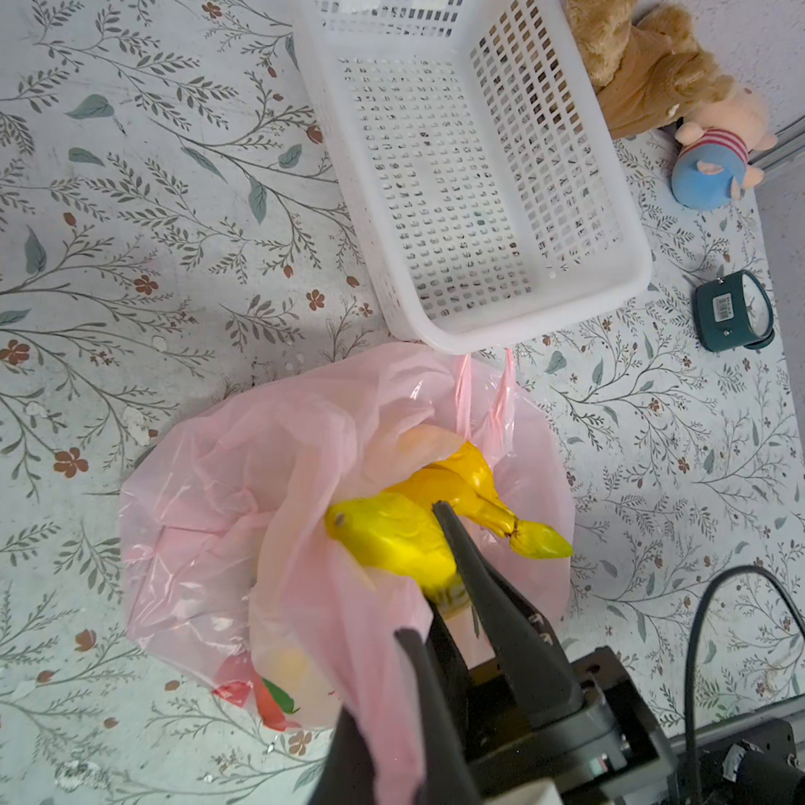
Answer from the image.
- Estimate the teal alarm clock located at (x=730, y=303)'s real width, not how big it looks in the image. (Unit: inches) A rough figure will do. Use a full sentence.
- The teal alarm clock located at (x=730, y=303) is roughly 4 in across.
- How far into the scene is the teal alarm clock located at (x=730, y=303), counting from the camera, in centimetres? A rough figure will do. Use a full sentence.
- Seen from the camera, the teal alarm clock located at (x=730, y=303) lies at a depth of 55 cm.
